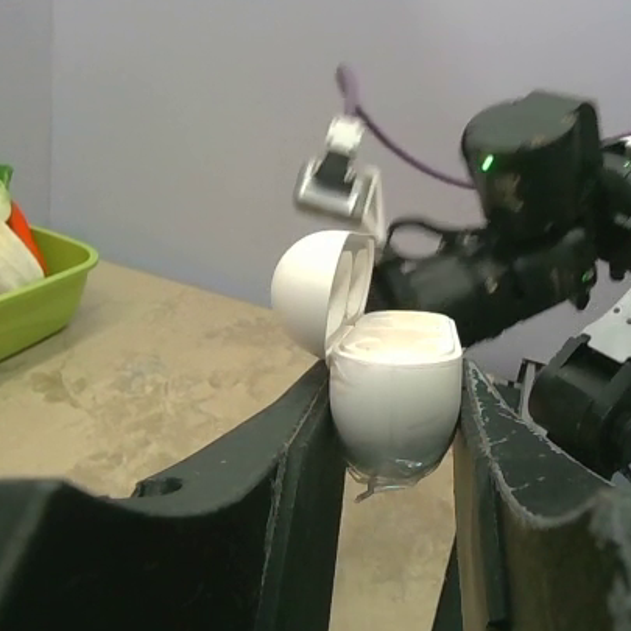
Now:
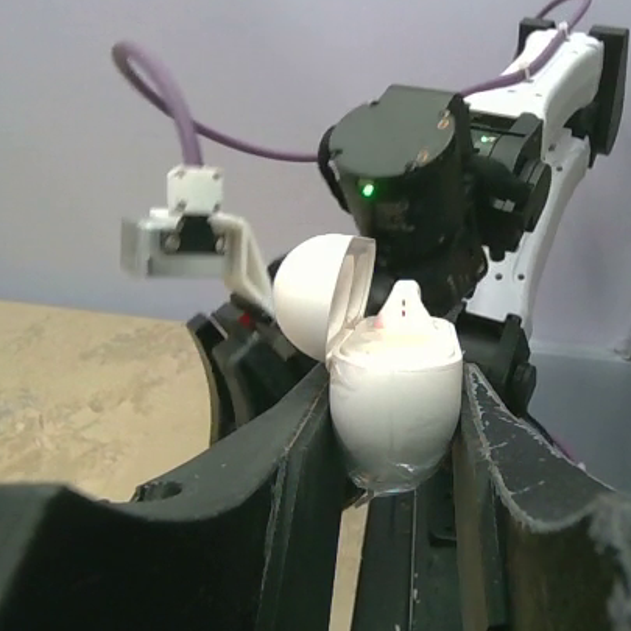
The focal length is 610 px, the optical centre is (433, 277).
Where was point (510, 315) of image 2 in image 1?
[630, 359]
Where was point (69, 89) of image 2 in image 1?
[235, 90]
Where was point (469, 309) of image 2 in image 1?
[592, 343]
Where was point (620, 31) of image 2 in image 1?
moved
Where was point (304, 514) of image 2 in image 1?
on the gripper
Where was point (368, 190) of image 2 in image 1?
moved
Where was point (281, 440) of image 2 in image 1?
on the gripper
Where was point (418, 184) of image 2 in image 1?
moved
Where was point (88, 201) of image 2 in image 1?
[233, 194]
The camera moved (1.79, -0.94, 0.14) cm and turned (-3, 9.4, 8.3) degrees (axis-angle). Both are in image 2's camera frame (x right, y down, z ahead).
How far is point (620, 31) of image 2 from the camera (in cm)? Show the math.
Match in image 1: it moved, so can't triangulate
Depth ≈ 50.3 cm
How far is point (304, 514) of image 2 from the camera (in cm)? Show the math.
Match in image 1: it moves with the camera, so can't triangulate
Depth ≈ 8.6 cm
